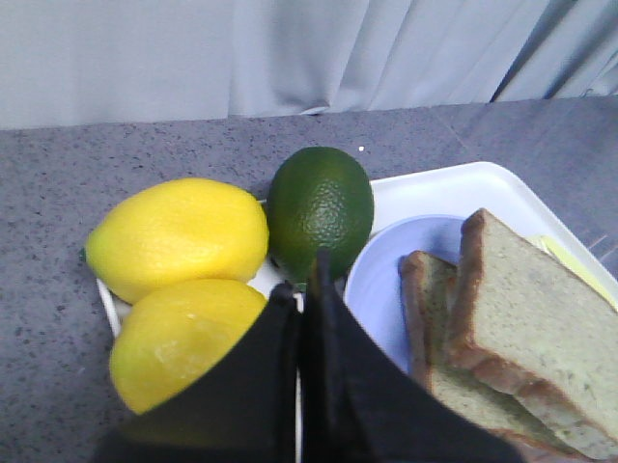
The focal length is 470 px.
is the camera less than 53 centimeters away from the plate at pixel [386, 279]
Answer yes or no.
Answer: Yes
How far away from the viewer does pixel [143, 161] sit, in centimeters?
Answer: 31.1 centimeters
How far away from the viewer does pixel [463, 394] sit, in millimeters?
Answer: 246 millimeters
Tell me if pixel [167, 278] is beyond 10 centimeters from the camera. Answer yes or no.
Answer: Yes
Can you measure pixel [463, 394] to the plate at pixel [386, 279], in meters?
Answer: 0.089 meters
